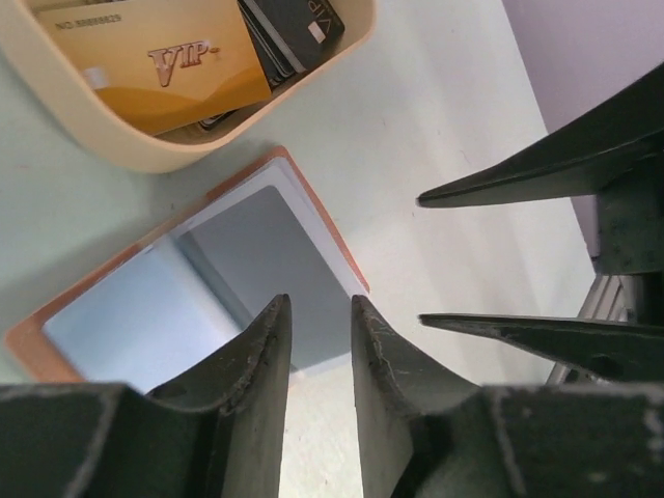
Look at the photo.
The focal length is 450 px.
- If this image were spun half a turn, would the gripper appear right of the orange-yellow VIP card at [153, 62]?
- no
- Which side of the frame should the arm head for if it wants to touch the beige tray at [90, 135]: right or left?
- left
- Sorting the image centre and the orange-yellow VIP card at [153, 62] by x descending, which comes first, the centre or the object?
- the centre
